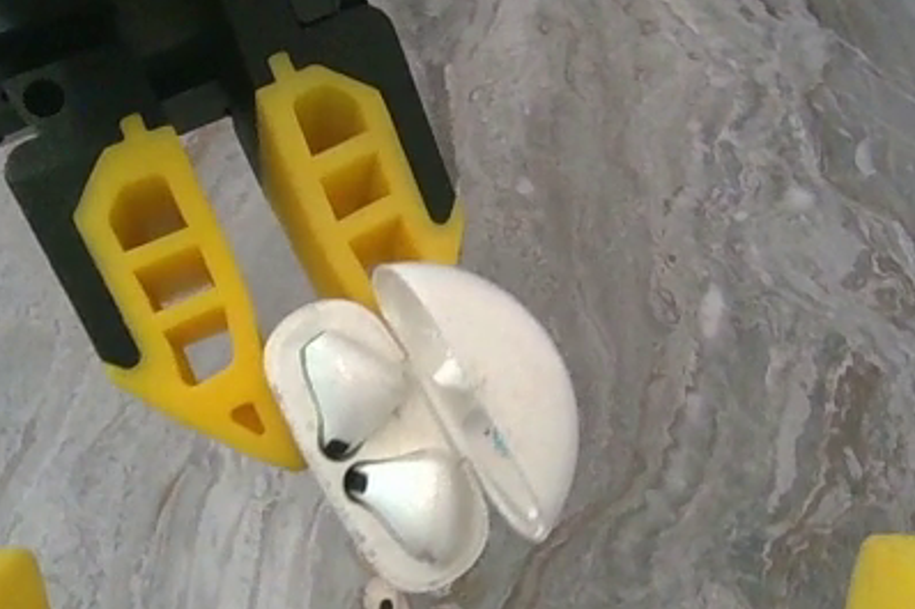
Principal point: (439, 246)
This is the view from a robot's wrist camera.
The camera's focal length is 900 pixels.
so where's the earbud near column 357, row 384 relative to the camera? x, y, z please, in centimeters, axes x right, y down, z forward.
[-1.2, 2.1, 13.6]
